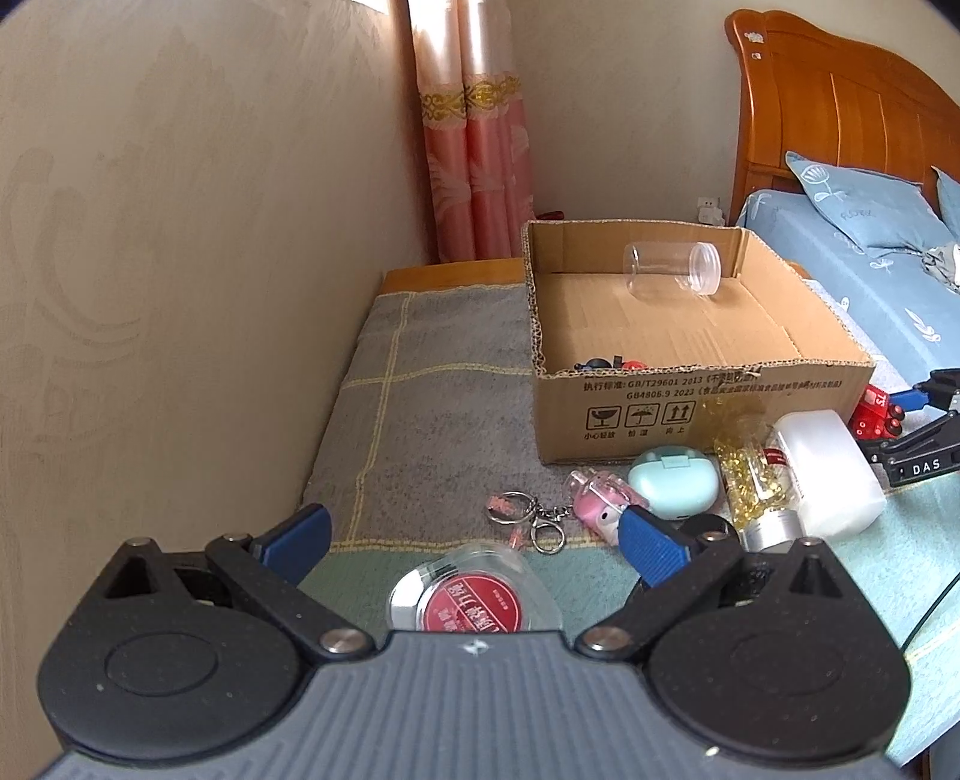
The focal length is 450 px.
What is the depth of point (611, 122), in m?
1.144
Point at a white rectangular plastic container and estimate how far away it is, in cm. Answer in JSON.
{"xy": [841, 497], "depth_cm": 19.3}
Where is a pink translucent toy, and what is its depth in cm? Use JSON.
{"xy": [601, 497], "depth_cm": 24.0}
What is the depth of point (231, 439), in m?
0.219
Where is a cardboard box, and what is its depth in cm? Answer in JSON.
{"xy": [761, 348], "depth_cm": 32.6}
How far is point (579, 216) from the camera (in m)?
1.371
